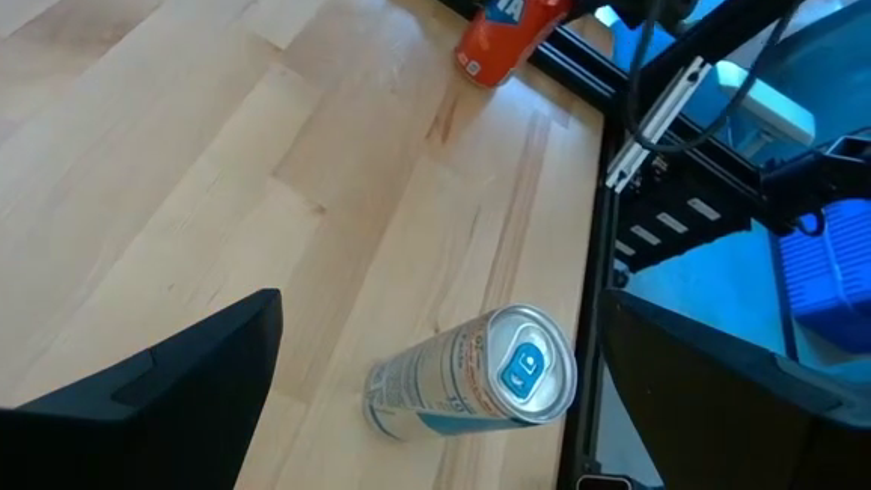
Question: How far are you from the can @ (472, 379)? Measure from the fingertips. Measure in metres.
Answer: 0.114 meters

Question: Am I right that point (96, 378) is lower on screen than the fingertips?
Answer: yes

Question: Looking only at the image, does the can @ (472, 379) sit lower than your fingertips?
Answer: yes

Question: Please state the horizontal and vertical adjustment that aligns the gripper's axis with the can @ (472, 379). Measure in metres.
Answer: 0.024 meters right; 0.079 meters down

